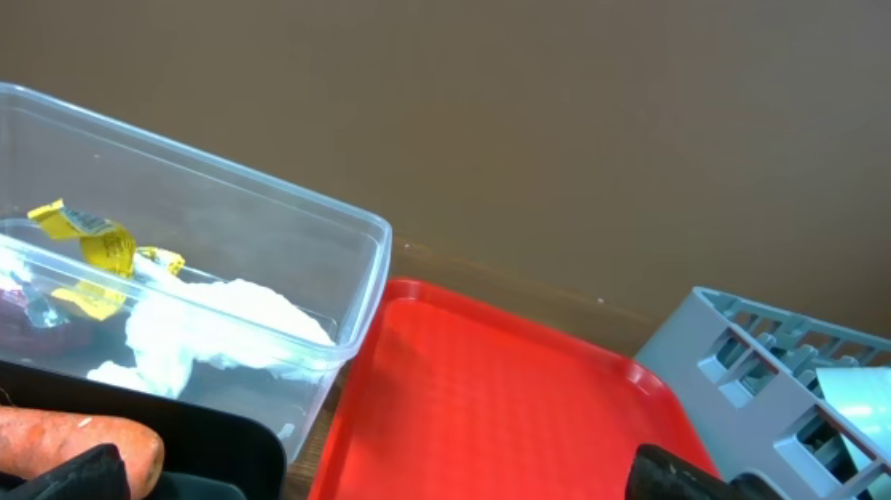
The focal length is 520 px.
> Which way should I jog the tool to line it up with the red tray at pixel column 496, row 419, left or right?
right
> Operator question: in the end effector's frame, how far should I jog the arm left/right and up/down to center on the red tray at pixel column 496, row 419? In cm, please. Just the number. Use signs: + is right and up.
[8.8, -19.1]
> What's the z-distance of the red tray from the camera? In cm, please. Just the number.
39.4
